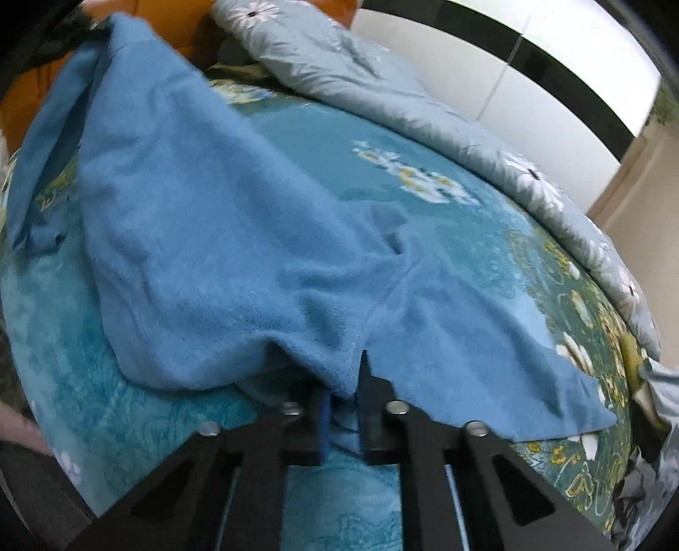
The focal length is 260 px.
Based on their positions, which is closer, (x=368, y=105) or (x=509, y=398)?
(x=509, y=398)

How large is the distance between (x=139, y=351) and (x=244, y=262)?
7.2 centimetres

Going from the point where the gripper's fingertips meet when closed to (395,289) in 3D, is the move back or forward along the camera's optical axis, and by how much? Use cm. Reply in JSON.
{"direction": "forward", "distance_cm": 2.9}

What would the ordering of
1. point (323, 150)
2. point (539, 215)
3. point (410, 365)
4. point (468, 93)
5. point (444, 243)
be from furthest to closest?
point (468, 93)
point (539, 215)
point (323, 150)
point (444, 243)
point (410, 365)

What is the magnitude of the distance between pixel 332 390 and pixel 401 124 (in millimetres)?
595

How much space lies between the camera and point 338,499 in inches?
3.77

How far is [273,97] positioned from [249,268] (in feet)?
1.929

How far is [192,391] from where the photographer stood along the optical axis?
109mm

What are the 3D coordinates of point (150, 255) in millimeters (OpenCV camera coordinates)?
(-94, -17, 104)

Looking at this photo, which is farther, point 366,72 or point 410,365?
point 366,72

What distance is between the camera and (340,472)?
0.344 feet

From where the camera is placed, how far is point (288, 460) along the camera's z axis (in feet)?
0.203

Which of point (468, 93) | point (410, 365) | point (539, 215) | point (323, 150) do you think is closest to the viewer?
point (410, 365)

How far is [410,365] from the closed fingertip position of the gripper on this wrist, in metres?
0.042

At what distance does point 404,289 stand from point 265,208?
0.323ft

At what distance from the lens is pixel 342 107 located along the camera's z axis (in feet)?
1.685

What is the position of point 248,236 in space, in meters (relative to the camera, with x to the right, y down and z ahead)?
(-0.049, -0.029, 0.133)

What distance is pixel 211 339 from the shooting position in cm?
10.5

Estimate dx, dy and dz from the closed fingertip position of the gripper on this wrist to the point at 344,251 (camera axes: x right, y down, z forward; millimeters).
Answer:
(2, -58, 18)

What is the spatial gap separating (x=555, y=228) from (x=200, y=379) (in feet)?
2.288

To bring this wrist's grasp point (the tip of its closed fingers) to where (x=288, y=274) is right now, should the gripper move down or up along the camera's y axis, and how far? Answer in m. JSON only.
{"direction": "up", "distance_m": 0.044}

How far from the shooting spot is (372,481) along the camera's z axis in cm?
10.5

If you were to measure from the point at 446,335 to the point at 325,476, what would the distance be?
11.4 cm

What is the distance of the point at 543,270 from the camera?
31.7 cm

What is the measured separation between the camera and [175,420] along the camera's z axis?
0.316ft

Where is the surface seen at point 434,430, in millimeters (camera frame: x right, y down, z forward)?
(28, 41, 64)

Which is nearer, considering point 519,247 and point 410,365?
point 410,365
